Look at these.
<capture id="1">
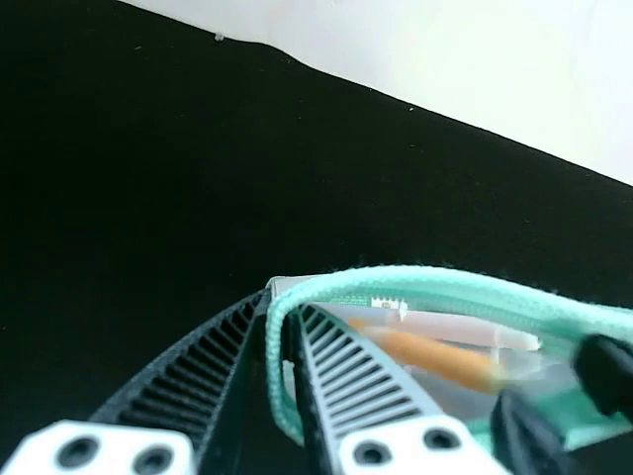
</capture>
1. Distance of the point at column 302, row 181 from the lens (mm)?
About 298 millimetres.
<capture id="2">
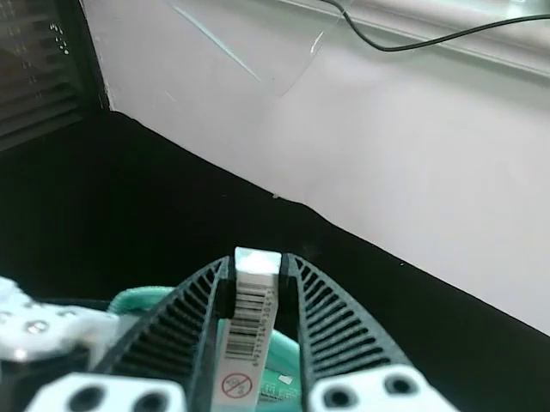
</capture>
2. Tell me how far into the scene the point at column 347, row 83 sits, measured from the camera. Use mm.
About 384 millimetres.
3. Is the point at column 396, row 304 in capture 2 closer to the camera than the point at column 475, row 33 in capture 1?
No.
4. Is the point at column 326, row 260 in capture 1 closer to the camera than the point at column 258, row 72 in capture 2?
Yes.
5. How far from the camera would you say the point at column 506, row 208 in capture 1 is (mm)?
About 325 millimetres.
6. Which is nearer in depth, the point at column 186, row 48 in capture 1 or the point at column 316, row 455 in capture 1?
The point at column 316, row 455 in capture 1.
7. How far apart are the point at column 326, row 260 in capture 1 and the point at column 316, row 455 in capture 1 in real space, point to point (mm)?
About 203 millimetres.
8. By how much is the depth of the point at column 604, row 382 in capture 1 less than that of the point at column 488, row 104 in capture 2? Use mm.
192 millimetres.
